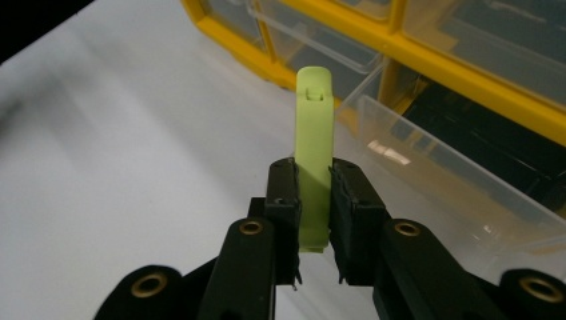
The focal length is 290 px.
1. Could you estimate how far the lime-green plastic clip located at x=314, y=134 is from the camera?
8.5 centimeters
2. Farther one, point x=439, y=126 or point x=55, y=275?
point x=55, y=275
3. How much distance separates the camera from point x=298, y=291?
21.8 centimeters
4. Does point x=549, y=230 lie farther from the camera than point x=446, y=199? Return a boolean.
false
5. What depth does the camera see point x=211, y=99 at?
31.4 centimeters
